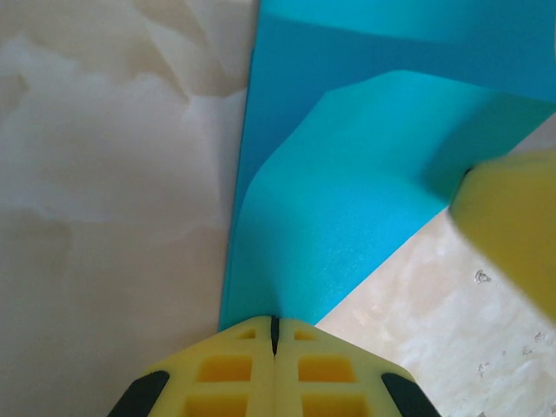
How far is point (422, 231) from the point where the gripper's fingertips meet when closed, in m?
0.059

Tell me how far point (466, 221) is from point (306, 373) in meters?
0.050

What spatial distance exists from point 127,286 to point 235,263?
0.025 m

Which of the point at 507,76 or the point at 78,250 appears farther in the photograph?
the point at 507,76

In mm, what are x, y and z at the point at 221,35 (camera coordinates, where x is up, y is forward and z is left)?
(35, 67, 10)

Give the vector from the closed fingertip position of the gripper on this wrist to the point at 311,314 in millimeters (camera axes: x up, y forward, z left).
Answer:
(4, 5, -11)

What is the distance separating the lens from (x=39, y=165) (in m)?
0.060

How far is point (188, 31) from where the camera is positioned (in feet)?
0.212

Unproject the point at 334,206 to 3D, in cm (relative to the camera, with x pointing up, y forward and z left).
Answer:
(0.1, 9.0, -1.6)

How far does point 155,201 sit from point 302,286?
4.6 cm

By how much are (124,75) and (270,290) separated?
60mm

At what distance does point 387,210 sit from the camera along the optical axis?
0.326 feet

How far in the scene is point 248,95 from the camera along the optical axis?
0.238 feet

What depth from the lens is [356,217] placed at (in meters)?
0.095

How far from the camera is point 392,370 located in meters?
0.065

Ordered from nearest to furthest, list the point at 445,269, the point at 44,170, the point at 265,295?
the point at 44,170
the point at 265,295
the point at 445,269

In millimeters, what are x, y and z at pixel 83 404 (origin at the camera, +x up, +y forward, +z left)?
(-44, 77, 43)

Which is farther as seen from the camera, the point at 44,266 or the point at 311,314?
the point at 311,314

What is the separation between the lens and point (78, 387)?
0.247 ft

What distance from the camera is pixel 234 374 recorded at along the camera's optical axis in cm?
7.3

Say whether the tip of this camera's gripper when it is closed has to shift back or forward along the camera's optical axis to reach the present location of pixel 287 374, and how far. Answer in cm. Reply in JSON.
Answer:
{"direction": "back", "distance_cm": 3.1}

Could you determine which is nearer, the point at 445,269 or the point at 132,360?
the point at 132,360

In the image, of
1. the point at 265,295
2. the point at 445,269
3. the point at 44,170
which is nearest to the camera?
the point at 44,170

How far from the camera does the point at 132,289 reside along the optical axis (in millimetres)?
74

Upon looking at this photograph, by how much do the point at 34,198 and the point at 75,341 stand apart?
0.032 metres

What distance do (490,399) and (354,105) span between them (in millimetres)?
178

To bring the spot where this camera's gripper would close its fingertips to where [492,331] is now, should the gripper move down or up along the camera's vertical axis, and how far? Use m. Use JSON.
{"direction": "down", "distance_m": 0.020}
